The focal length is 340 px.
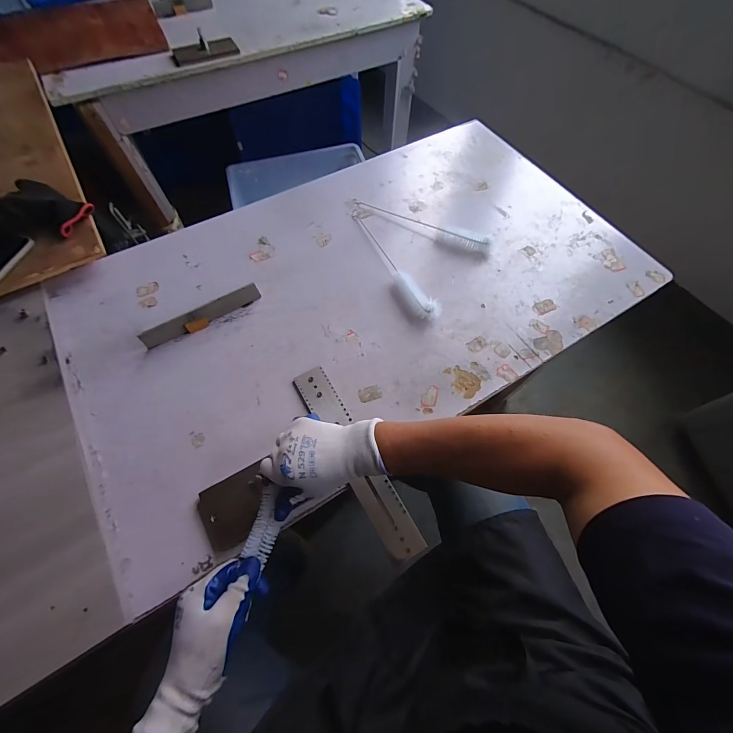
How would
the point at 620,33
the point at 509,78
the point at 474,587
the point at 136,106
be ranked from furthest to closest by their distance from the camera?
the point at 509,78 > the point at 620,33 > the point at 136,106 > the point at 474,587

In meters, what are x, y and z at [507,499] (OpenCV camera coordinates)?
(0.212, 0.201, 0.507)

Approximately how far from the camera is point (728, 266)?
1.193 metres

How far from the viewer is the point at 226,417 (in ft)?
1.650

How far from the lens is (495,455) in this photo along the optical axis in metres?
0.321

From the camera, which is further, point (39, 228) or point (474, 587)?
point (39, 228)

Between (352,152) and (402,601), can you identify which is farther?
(352,152)

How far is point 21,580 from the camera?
0.383 metres

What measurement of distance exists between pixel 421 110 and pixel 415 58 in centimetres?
22.7

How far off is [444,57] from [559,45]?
485 millimetres

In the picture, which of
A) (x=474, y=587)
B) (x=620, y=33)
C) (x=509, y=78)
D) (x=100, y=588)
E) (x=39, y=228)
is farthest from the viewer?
(x=509, y=78)

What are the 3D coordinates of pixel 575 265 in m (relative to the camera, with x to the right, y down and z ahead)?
(0.410, -0.200, 0.661)

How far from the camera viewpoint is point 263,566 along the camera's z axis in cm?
38.8

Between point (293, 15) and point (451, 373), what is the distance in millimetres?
1394

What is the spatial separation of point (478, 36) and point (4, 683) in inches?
89.07

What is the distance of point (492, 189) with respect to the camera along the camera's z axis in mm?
742

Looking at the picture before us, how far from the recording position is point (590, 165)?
1.435 meters

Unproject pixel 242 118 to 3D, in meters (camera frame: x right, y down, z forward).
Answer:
(-0.524, -1.041, 1.405)

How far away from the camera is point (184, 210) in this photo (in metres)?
1.299

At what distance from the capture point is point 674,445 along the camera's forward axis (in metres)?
1.194

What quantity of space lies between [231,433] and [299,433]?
15.2cm

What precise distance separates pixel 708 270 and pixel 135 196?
2060 mm

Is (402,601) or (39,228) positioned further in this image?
(39,228)
